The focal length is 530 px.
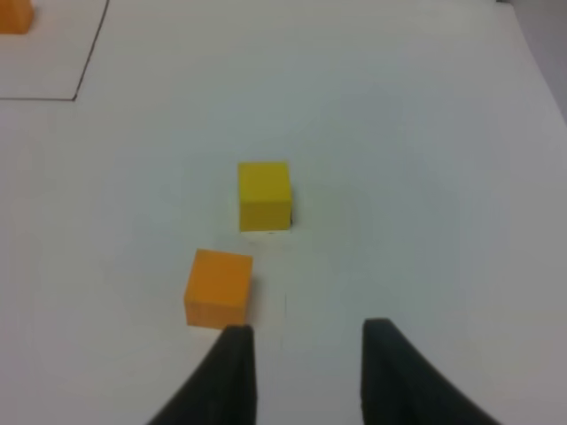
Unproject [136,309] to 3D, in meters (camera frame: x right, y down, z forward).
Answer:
(-0.102, 0.066, 0.379)

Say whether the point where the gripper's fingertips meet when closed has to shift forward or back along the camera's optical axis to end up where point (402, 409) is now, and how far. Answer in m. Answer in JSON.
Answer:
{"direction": "back", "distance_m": 0.035}

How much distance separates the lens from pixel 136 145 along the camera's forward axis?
1.584 ft

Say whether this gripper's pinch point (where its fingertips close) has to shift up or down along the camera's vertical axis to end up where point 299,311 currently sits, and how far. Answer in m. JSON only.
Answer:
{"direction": "down", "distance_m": 0.038}

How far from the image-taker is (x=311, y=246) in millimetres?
422

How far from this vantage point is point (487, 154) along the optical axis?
499 millimetres

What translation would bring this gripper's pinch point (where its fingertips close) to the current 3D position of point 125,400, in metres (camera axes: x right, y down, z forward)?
(-0.103, 0.085, 0.219)

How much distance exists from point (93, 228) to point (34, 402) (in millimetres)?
137

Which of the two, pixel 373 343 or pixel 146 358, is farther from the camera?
pixel 146 358

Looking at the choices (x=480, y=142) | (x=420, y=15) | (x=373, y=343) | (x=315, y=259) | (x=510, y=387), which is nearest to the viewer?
(x=373, y=343)

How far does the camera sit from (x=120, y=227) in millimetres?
424

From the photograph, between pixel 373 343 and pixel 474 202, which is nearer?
pixel 373 343

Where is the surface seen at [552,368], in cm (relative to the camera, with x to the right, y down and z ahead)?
(18.3, 10.3, 36.5)

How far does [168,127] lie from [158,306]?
0.190 meters

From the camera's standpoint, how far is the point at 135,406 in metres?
0.336

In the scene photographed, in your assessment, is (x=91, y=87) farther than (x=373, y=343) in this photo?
Yes

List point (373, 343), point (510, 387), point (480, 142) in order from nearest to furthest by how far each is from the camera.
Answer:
1. point (373, 343)
2. point (510, 387)
3. point (480, 142)

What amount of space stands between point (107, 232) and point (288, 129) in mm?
193

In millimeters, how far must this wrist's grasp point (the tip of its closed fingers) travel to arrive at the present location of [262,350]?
253

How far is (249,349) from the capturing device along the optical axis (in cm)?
10.4

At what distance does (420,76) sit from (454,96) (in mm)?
44

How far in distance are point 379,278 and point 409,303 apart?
2.9 cm

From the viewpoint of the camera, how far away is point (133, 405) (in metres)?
0.337

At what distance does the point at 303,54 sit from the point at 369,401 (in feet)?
1.720

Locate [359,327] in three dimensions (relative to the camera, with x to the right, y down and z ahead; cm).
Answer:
(5.5, 7.9, 37.9)

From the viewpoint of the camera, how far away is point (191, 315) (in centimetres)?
36.2

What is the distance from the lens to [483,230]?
17.33 inches
